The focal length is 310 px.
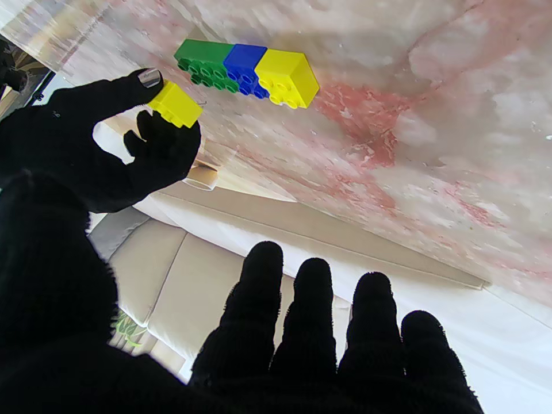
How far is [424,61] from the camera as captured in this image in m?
0.160

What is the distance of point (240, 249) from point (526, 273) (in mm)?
472

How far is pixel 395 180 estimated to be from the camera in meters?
0.302

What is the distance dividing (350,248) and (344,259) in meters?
0.022

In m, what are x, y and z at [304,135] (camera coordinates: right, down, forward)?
(0.029, -0.072, 0.318)

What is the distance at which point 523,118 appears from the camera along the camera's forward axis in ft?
0.517

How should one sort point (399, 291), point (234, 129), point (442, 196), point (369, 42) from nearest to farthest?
point (369, 42) → point (442, 196) → point (234, 129) → point (399, 291)

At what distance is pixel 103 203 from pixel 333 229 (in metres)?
0.416

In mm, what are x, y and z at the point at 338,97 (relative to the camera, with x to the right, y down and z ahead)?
(45, -79, 227)

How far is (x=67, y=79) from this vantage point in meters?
0.675

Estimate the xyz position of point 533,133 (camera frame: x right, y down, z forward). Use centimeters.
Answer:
(13.8, -3.9, 16.3)

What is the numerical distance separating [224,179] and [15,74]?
0.513m

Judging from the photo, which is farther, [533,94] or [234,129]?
[234,129]

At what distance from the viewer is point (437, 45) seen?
14.7cm

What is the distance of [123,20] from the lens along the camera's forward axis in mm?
290

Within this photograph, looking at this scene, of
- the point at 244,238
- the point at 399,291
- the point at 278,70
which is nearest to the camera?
the point at 278,70

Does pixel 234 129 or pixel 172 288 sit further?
pixel 172 288

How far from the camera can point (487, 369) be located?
41.9cm

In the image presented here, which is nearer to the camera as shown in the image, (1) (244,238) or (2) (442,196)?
(2) (442,196)

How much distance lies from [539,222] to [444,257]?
0.229m

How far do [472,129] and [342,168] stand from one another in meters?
0.164

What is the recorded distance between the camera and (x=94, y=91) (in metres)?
0.218

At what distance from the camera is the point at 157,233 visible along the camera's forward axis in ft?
2.561
